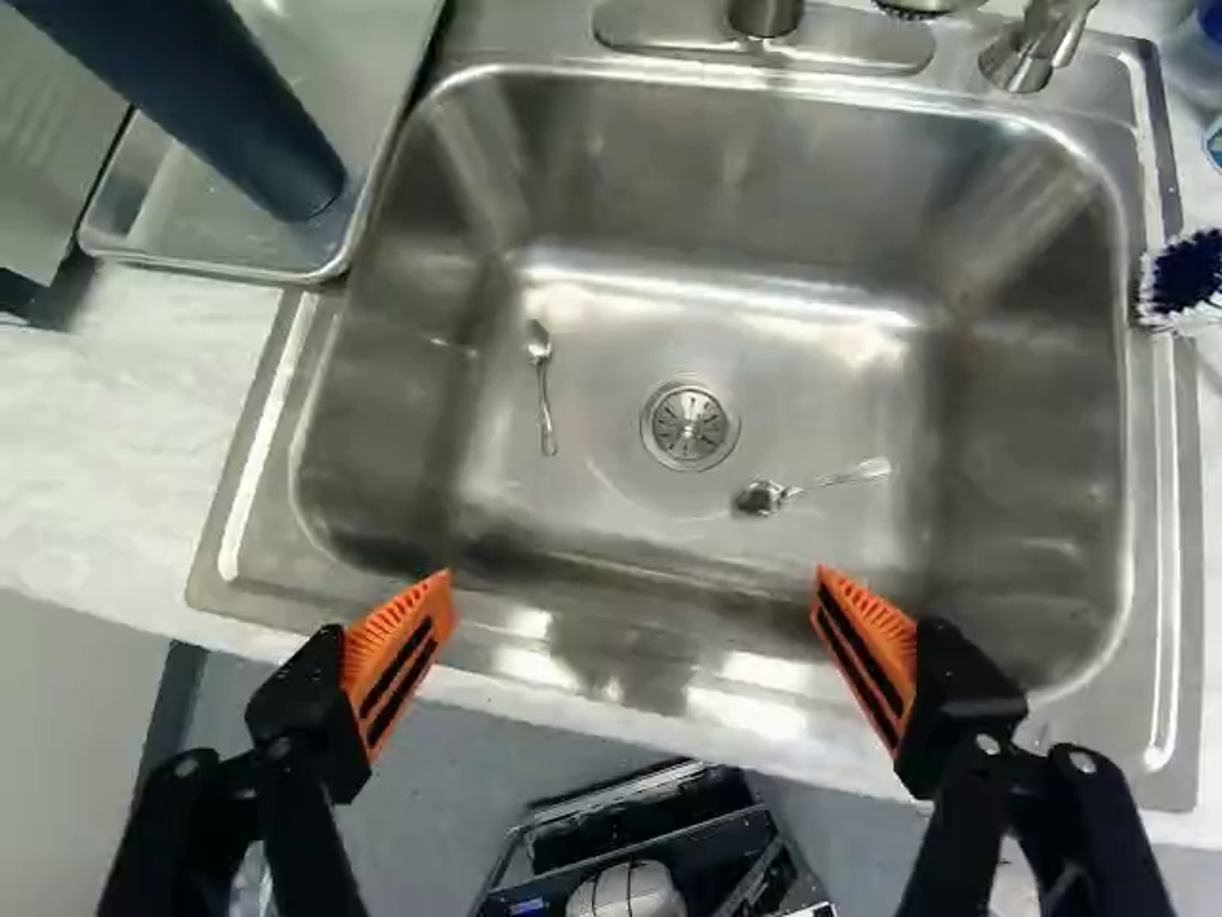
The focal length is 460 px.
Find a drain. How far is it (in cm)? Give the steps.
Position in the image: (690, 430)
Edges: (653, 394), (719, 461)
Apparent size = √((719 − 653)² + (461 − 394)²) = 94 px
True size ≈ 10.8 cm
Depth = focal length × true size ÷ apparent size = 460 × 10.8 ÷ 94 = 52.9 cm
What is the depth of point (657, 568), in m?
0.496
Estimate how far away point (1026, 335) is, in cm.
38.1
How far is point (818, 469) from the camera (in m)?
0.502
